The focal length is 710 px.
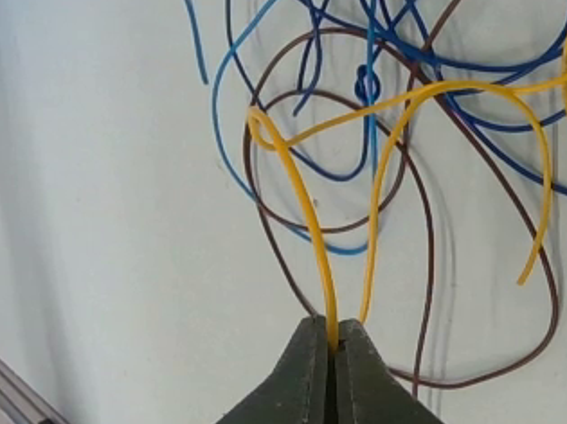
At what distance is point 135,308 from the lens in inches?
17.86

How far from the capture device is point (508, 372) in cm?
22.3

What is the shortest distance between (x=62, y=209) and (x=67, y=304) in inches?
3.24

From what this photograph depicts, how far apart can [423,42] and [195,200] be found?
17.6 cm

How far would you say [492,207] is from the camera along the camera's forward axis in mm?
217

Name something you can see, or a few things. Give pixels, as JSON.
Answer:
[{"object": "yellow cable", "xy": [312, 232]}]

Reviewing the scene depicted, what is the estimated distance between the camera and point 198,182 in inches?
14.15

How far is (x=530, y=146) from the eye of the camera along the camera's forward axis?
20.2cm

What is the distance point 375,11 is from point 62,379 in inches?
18.81

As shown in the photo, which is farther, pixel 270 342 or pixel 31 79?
pixel 31 79

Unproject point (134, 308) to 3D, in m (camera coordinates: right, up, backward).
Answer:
(-0.095, -0.062, -0.456)

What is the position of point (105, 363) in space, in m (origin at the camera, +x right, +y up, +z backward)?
(-0.129, -0.111, -0.519)

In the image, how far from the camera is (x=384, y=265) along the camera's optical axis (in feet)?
0.857

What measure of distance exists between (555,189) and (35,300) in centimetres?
52.0

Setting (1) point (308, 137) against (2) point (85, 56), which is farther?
(2) point (85, 56)

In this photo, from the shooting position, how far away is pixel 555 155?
196mm

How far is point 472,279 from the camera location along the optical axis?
22.8 cm
